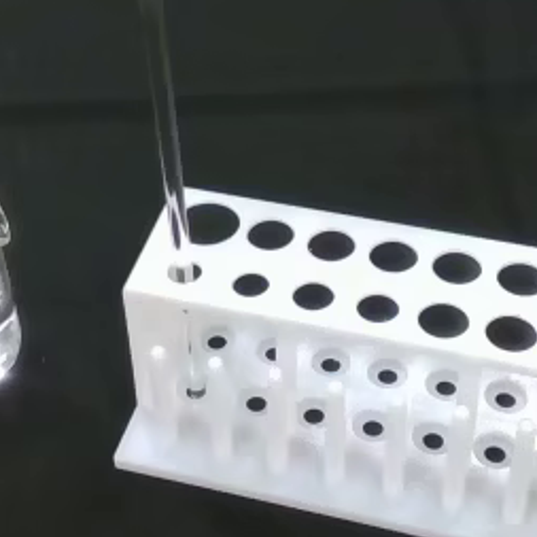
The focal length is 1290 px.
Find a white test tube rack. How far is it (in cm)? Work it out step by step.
Pixel: (419, 383)
Edges: (358, 520), (413, 228)
Size in pixels = √((413 - 358)² + (520 - 228)²) = 297 px
Real size ≈ 13.1 cm
Distance = focal length × real size / size in pixels = 1290 × 13.1 / 297 = 56.9 cm
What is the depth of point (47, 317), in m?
0.67
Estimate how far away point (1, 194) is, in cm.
74.4
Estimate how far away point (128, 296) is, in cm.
56.8
